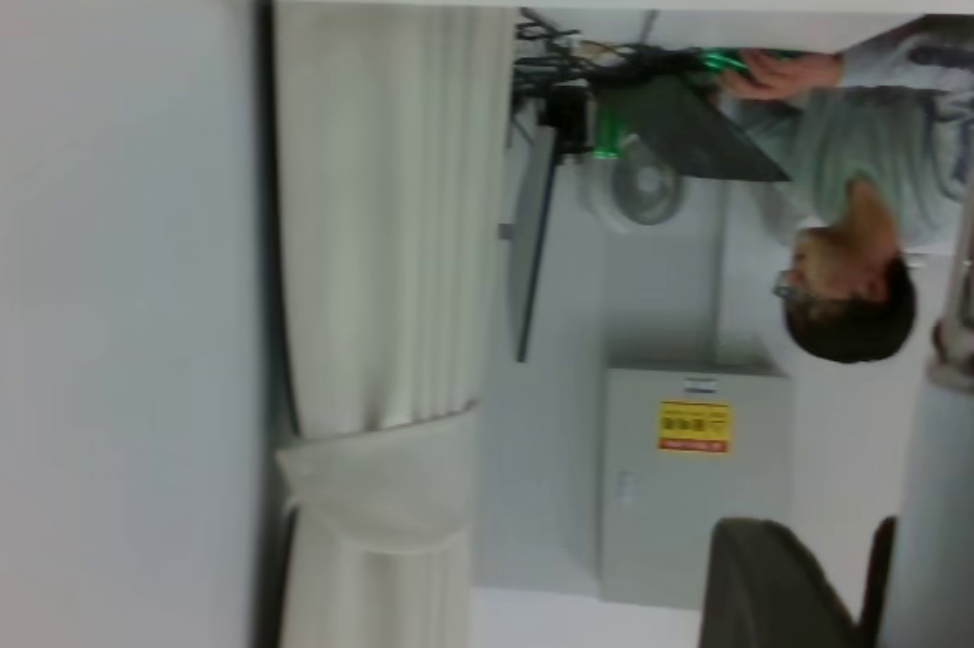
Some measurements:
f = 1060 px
Give an estimate of the distance between the seated person seen at (861, 227) and the pale curtain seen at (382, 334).
about 1.60 meters
How long would the yellow label be if I held it up to a ruler?
about 0.24 meters
I'm curious how wide the yellow label is.
about 0.17 meters
